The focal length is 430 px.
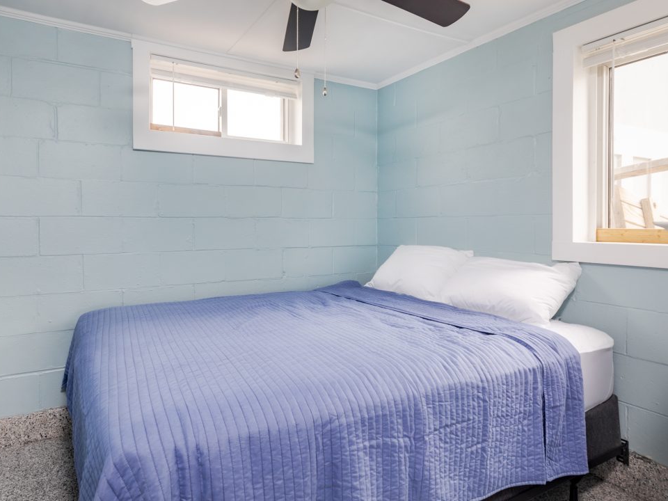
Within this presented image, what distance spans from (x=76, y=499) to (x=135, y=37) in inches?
96.8

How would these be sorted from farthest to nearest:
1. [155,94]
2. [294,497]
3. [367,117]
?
[367,117], [155,94], [294,497]

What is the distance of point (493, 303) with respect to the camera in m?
2.14

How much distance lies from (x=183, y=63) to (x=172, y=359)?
2069mm

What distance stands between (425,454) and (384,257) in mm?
2261

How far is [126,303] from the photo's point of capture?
2.54 m

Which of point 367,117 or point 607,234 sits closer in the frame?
point 607,234

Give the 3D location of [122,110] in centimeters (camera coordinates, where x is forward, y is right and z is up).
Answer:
(250, -127, 84)

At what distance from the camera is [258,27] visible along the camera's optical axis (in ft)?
7.98

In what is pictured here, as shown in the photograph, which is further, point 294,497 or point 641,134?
point 641,134

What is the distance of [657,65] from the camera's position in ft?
6.92

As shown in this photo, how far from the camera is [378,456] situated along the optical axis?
46.9 inches

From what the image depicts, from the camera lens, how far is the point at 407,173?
3234 mm

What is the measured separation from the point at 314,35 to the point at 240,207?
1.17 m

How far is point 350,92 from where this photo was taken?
11.1 feet

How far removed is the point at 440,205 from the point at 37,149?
8.10ft

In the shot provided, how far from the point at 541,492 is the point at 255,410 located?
120 centimetres

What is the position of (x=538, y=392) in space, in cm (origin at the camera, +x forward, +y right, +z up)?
(157, 73, -51)

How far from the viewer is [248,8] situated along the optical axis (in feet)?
7.29

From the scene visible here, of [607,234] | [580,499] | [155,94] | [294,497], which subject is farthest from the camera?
[155,94]

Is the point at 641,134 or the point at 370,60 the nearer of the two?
the point at 641,134

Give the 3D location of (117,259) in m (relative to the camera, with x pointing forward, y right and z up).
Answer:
(2.51, -1.30, -0.05)

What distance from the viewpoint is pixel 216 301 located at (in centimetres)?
250
